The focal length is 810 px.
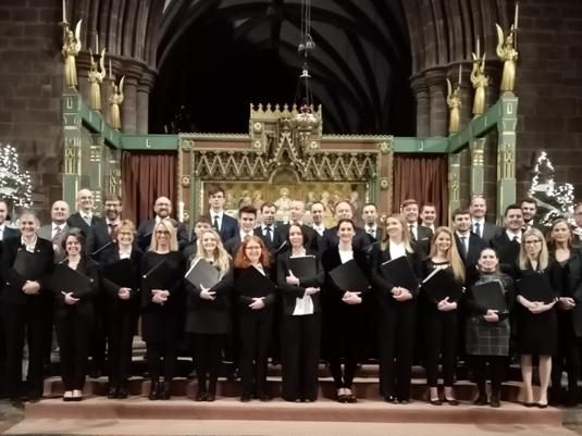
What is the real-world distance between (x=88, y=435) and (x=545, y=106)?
9.17 metres

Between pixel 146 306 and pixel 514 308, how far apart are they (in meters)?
2.93

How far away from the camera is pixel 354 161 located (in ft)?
39.1

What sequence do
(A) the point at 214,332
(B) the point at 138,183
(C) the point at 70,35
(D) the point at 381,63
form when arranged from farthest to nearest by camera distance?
(D) the point at 381,63
(B) the point at 138,183
(C) the point at 70,35
(A) the point at 214,332

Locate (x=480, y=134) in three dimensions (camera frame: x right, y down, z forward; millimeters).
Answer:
(2367, -1048, 10256)

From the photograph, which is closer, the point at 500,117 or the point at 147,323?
the point at 147,323

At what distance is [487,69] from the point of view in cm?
1279

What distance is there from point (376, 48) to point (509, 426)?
1735 cm

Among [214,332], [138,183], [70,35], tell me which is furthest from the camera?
[138,183]

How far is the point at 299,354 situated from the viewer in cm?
647

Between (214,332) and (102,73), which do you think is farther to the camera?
(102,73)

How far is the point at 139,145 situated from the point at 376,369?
570 cm

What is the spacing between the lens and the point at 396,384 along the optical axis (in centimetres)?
667

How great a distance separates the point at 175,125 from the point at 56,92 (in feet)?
34.6

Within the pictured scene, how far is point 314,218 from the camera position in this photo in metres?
7.23

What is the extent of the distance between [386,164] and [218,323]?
20.3ft

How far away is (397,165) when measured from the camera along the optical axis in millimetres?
12061

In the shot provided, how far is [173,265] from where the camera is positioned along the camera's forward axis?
20.9ft

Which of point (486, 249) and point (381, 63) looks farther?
point (381, 63)

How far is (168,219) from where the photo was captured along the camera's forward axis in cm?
681

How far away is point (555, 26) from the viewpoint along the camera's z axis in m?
12.6

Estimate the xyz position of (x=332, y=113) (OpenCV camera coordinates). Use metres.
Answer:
(1.54, -3.91, 30.50)

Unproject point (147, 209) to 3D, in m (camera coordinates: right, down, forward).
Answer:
(-2.13, -0.13, 12.03)
